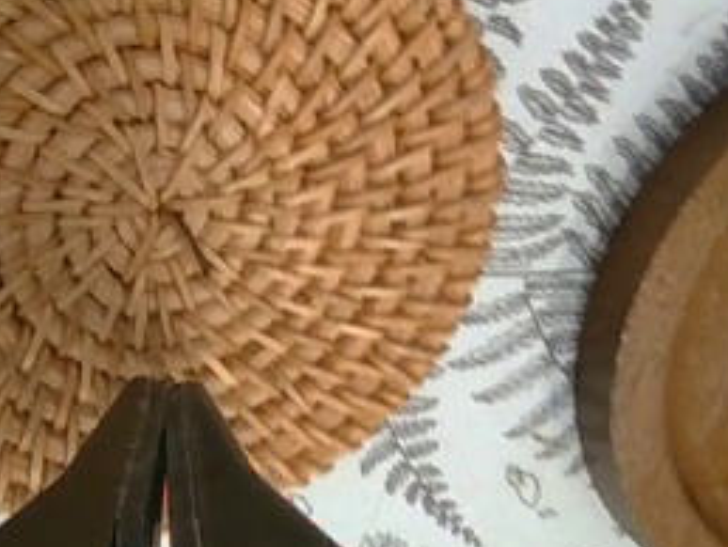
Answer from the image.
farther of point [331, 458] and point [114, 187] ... Point [331, 458]
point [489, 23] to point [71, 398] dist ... 79 millimeters
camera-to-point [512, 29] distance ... 162 millimeters
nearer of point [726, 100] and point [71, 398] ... Point [71, 398]
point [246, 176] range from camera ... 148 millimeters
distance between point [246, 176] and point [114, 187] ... 18 millimeters
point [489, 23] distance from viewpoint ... 161 millimeters
